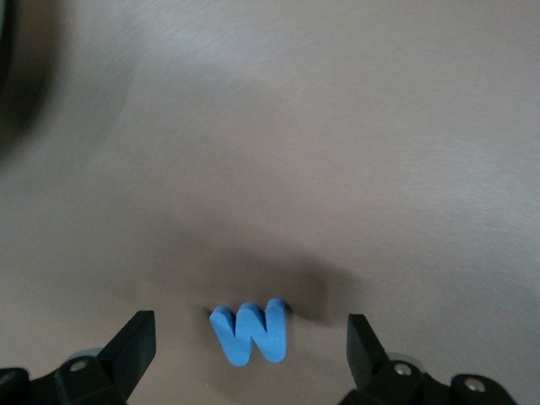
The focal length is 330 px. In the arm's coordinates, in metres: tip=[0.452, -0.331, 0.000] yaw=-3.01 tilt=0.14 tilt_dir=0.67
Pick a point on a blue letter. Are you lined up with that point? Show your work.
Blue letter: pixel (237, 337)
Going straight down, the gripper lands at: (252, 329)
Offset right in the picture ~ -0.008 m
Offset up in the picture ~ -0.005 m
Picture right, in the arm's axes = (cos(yaw), sin(yaw)) = (cos(-3.01), sin(-3.01)) = (-0.991, -0.131)
Picture up, in the arm's axes = (-sin(yaw), cos(yaw)) = (0.131, -0.991)
Move = offset right * picture right + offset up * picture up = -0.008 * (-0.991, -0.131) + (-0.005) * (0.131, -0.991) = (0.007, 0.006) m
New position = tip + move = (0.452, -0.331) + (0.007, 0.006) = (0.459, -0.325) m
Distance to move = sqrt(0.007**2 + 0.006**2) = 0.009 m
Lined up (within 0.02 m)? 0.009 < 0.02, so yes
